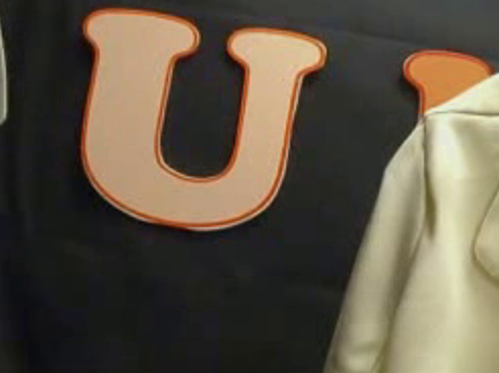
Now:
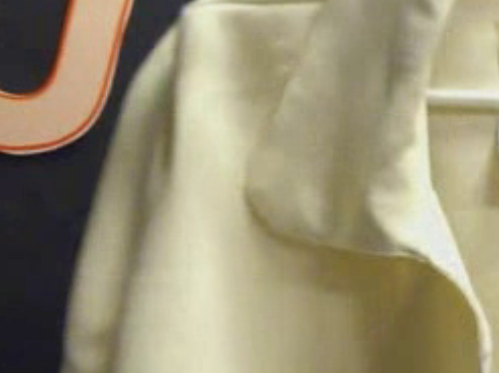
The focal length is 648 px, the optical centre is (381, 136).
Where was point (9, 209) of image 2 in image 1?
[190, 279]
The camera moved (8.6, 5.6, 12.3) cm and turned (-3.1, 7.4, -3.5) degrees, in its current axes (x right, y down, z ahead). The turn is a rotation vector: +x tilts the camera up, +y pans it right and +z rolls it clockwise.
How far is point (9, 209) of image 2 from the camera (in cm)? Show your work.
Same point in image 1: (190, 279)
Lens distortion: too large to triangulate
Depth by eye ~ 71.1 cm
